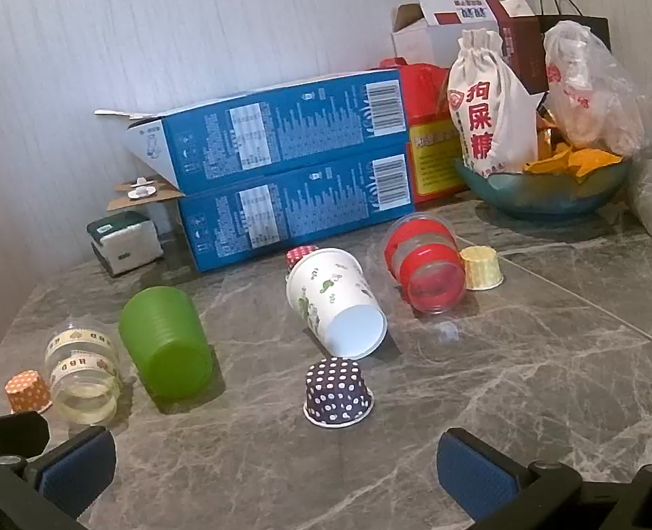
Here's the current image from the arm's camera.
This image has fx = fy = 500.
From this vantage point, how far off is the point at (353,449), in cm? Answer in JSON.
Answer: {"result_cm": 30.6}
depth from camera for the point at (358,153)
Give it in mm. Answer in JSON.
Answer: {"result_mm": 652}
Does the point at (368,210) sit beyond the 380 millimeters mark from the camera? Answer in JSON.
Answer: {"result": true}
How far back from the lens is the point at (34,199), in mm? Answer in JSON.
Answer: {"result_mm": 747}
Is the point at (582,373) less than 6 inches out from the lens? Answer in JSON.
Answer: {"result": false}
